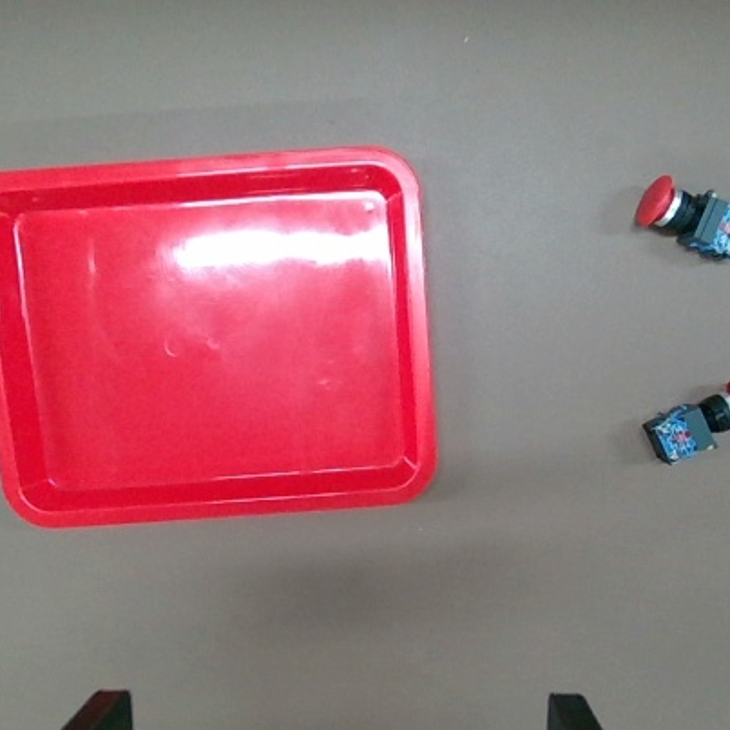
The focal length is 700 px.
Estimate the left/right move needed to align the gripper with the red tray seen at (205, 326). Answer in centimeters. No need to be exact. Leave out the unit. Use signs: + is right. Answer: -13
How far must the jaws travel forward to reach the level of the red tray? Answer in centimeters. No need to be exact. Leave out the unit. Answer: 39
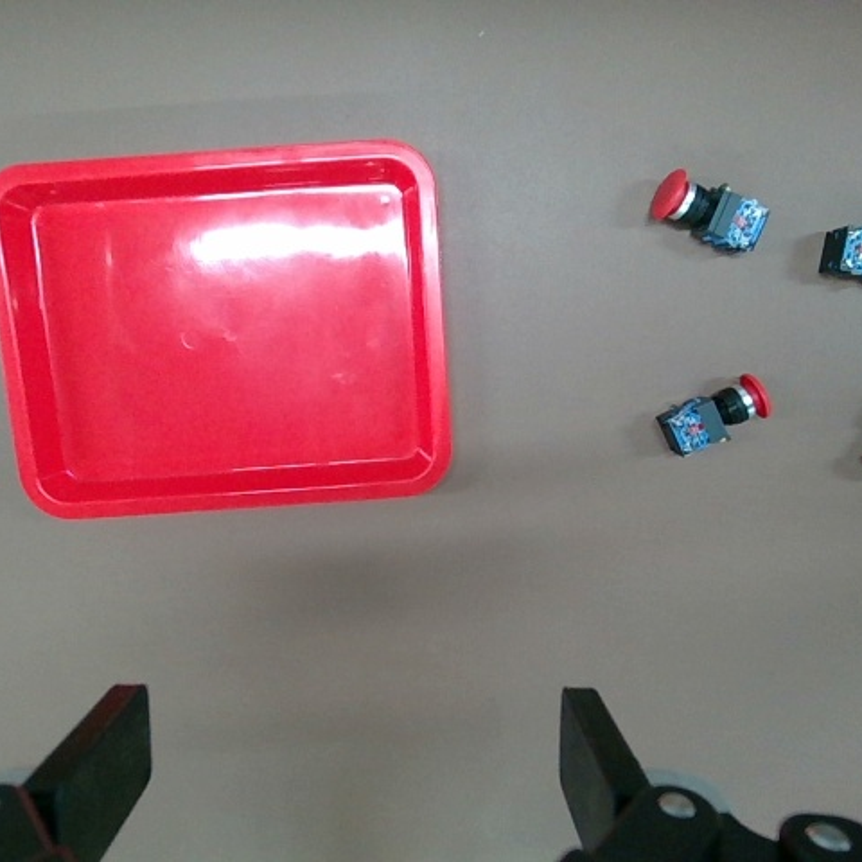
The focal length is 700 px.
Estimate the left/right move needed to align the gripper with the red tray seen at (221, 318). Answer in centimeters. No need to be exact. Leave out the unit. Positive means right. Answer: -13
How far must the jaws travel forward to reach the level of the red tray? Answer in centimeters. No need to be exact. Leave out the unit. Answer: 39
